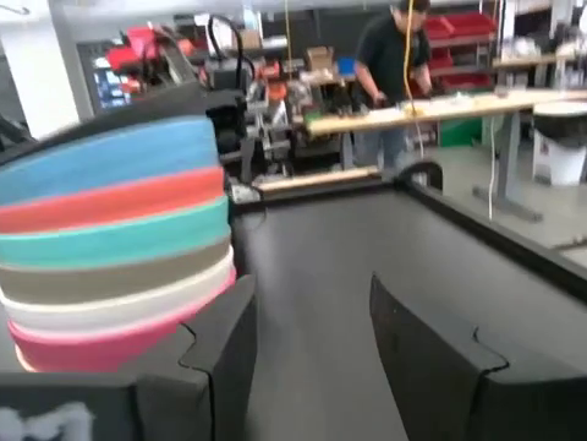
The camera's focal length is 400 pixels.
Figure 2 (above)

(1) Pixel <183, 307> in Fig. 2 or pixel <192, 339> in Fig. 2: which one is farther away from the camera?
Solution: Pixel <183, 307> in Fig. 2 is the more distant one.
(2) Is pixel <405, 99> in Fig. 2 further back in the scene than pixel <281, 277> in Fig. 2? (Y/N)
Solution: Y
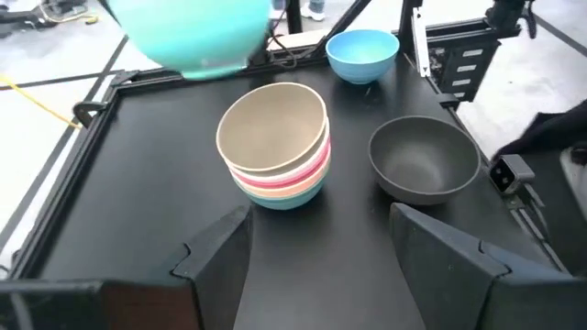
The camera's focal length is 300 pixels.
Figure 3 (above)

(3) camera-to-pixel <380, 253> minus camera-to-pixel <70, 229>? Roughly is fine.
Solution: Roughly -9 centimeters.
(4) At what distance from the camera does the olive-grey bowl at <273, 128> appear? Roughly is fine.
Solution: 45 centimeters, roughly.
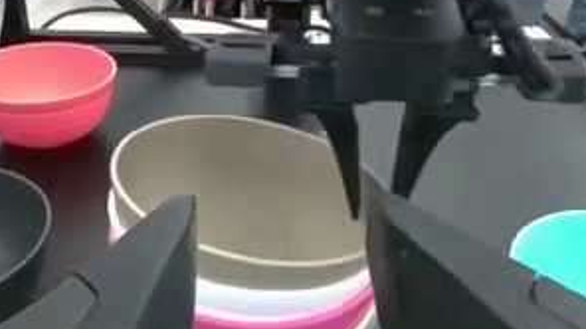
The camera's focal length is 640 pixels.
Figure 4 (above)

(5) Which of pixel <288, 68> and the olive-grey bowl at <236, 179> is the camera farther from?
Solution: The farther one is the olive-grey bowl at <236, 179>.
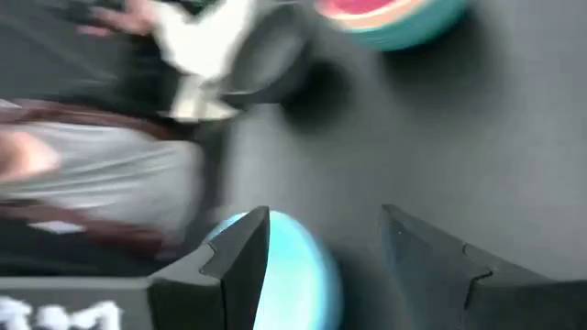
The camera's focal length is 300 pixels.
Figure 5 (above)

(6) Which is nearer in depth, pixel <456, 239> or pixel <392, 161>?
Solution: The closer one is pixel <456, 239>.
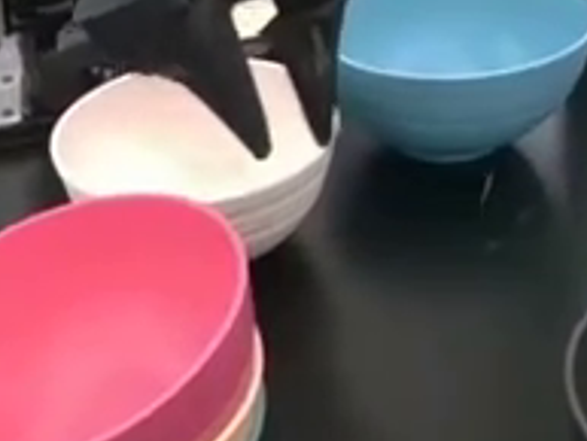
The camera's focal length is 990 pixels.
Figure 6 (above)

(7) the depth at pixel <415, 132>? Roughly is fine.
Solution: It's roughly 59 centimeters from the lens.
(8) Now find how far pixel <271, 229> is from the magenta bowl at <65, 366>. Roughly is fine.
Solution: Somewhere around 14 centimeters.
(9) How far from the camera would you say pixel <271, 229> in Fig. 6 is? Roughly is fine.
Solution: It's 51 centimeters away.
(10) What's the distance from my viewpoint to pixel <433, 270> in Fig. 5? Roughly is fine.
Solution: It's about 7 centimeters away.
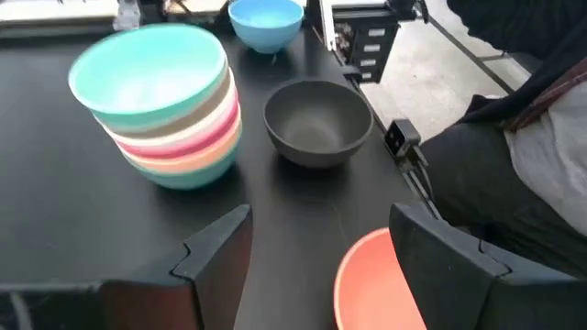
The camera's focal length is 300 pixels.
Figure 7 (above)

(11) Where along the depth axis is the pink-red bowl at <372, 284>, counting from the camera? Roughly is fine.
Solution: Somewhere near 31 centimeters.
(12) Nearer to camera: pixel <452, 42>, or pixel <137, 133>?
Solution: It's pixel <137, 133>.
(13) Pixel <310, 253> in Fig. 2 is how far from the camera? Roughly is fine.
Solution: I'd estimate 55 centimeters.
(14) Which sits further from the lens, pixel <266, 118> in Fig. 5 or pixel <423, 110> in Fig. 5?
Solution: Pixel <266, 118> in Fig. 5 is deeper.
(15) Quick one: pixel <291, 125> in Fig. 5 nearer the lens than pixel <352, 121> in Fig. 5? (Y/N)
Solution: N
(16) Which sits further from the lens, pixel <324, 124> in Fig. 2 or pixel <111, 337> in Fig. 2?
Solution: That's pixel <324, 124> in Fig. 2.
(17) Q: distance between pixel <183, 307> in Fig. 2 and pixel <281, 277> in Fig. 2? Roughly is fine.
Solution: It's about 28 centimeters.
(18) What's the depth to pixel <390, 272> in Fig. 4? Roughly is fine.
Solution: It's roughly 10 centimeters from the lens.
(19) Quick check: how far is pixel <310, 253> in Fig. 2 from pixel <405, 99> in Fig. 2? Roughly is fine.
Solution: They're about 235 centimeters apart.
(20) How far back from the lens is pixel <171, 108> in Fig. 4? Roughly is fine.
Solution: Depth: 70 centimeters.
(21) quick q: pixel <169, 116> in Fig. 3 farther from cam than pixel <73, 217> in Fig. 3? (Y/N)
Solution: Y
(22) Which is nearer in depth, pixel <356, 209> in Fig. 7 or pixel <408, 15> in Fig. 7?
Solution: The nearer one is pixel <356, 209> in Fig. 7.
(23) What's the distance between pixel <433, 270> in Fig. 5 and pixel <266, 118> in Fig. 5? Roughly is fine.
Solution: roughly 42 centimeters
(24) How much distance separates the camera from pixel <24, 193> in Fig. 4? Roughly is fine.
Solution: Around 44 centimeters.
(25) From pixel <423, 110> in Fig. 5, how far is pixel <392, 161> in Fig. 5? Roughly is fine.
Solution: That's roughly 6 centimeters.
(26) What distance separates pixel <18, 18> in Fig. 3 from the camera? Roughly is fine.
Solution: Roughly 336 centimeters.
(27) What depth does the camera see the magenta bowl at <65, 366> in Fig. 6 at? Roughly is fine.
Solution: 41 centimeters.
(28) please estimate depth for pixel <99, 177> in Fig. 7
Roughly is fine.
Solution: Approximately 41 centimeters.
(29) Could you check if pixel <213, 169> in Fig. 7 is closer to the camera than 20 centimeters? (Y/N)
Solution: N
